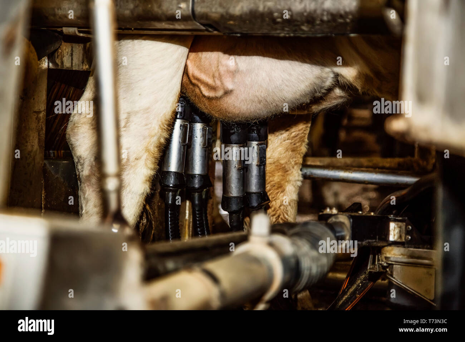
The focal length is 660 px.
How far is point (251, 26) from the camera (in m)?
1.623
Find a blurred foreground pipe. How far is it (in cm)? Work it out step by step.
Position in the image: (248, 270)
Endpoints: (149, 303), (334, 238)
Size in the image = √((334 − 149)² + (303 − 238)²) = 196 px
Real size ≈ 38.0 cm
Depth = focal length × real size ÷ size in the image = 660 × 38.0 ÷ 196 = 128.0 cm
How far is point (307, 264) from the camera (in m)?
1.360
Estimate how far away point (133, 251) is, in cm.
120.2
